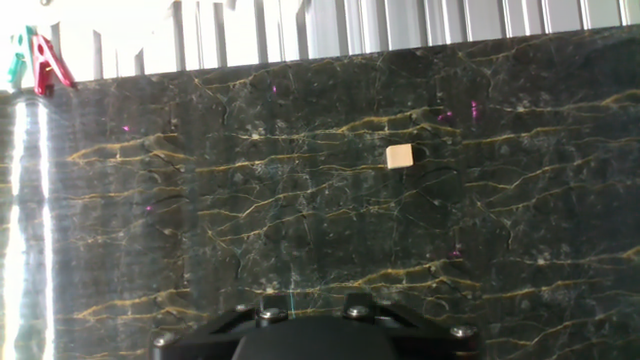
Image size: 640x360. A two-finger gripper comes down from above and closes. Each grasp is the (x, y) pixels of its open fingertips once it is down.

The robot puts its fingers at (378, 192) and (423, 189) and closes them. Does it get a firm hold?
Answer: No

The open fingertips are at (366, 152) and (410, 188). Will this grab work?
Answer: No

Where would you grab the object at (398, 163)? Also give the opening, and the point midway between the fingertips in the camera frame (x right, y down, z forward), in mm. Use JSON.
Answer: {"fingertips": [[375, 158], [420, 156]], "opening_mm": 43, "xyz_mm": [71, -17, 429]}

